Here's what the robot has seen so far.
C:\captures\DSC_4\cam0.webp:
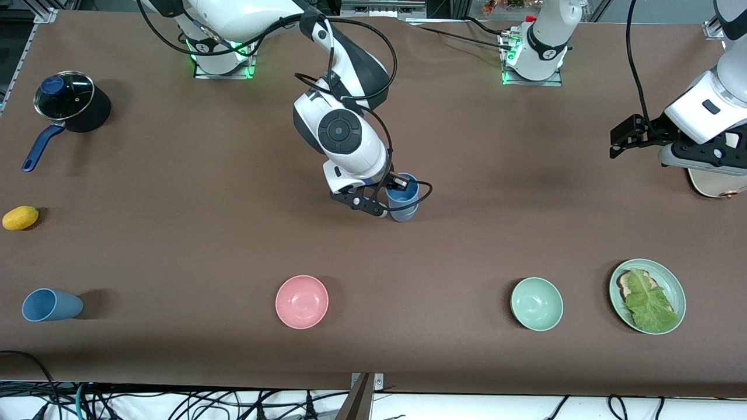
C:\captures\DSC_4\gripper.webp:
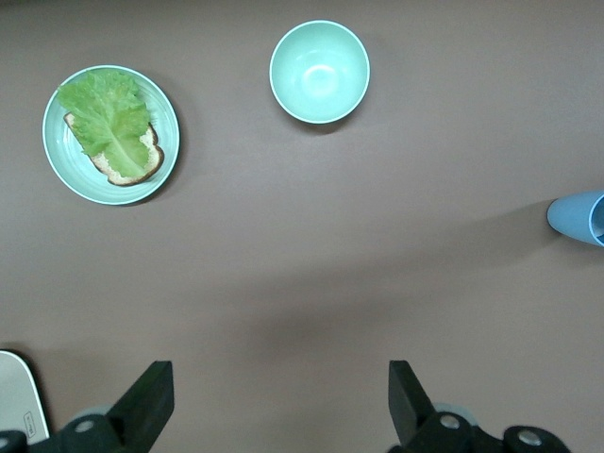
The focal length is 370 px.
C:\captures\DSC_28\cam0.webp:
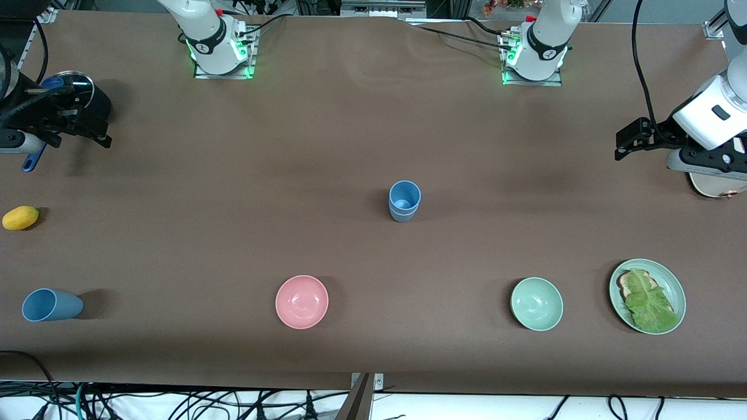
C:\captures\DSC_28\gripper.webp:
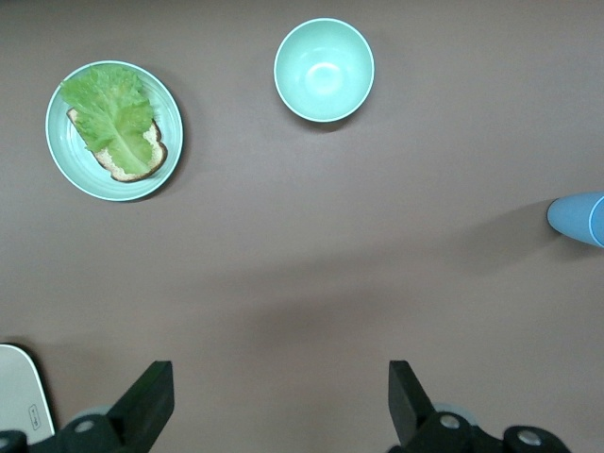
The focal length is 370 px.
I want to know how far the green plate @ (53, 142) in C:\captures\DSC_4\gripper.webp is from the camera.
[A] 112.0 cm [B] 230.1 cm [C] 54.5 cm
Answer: [C]
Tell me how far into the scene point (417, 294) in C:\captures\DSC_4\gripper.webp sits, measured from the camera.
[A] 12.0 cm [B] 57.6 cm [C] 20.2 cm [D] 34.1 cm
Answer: [B]
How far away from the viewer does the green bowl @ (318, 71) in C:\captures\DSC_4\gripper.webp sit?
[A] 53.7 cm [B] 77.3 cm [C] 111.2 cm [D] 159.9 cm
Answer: [A]
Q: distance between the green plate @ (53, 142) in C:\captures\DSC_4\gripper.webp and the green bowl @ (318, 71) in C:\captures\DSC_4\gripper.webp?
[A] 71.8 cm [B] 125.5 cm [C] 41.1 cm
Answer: [C]
